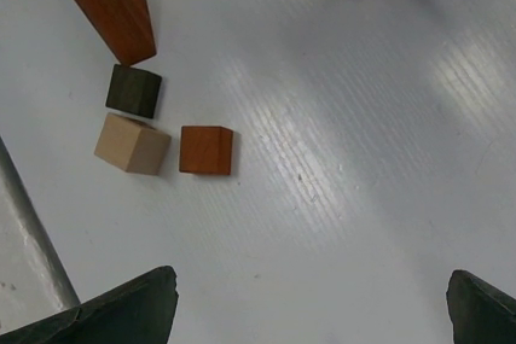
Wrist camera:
Q: Direction in the image for moving the tan cube @ (131,145) to the dark cube @ (133,91)? Answer up or down.
A: up
Q: Which way along the left-right axis of the frame is the dark cube @ (133,91) from the hand?
A: left
Q: Alignment check: must the tan cube @ (131,145) move left or right in the picture to be in line with the fixed gripper?
A: right
